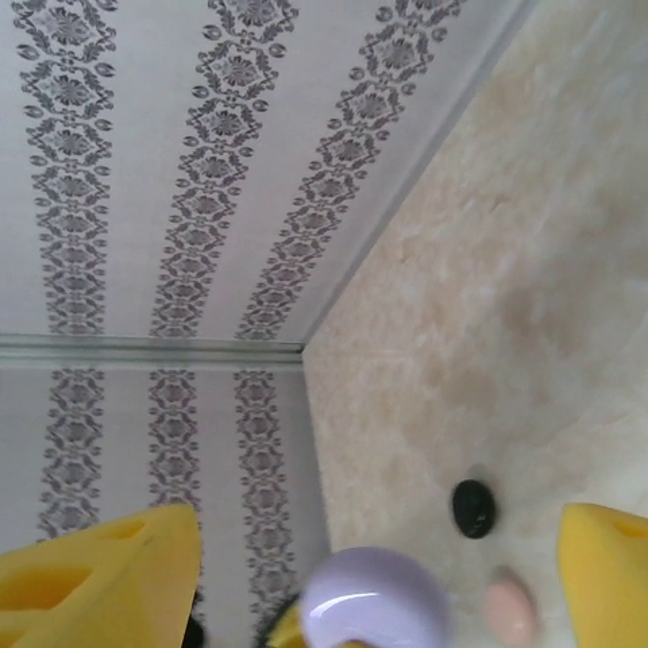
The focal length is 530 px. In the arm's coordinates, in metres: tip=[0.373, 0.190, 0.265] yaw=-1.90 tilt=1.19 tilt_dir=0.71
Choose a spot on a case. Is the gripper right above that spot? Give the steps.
Case: at (373, 605)
Where the gripper would land: right of the picture
Gap right in the picture ≈ -0.063 m
Gap up in the picture ≈ -0.045 m
Picture right, in the arm's axes = (cos(yaw), sin(yaw)) = (cos(-1.90), sin(-1.90)) = (-0.323, -0.946)
Picture up, in the arm's axes = (-sin(yaw), cos(yaw)) = (0.946, -0.323)
Move = gap right × picture right + gap up × picture up = -0.063 × (-0.323, -0.946) + (-0.045) × (0.946, -0.323) = (-0.022, 0.074) m
Goal = tip + move = (0.373, 0.190) + (-0.022, 0.074) = (0.351, 0.264) m
Distance to move = √((-0.022)² + 0.074²) = 0.077 m
Lined up (within 0.02 m)? 0.077 ≥ 0.02, so no
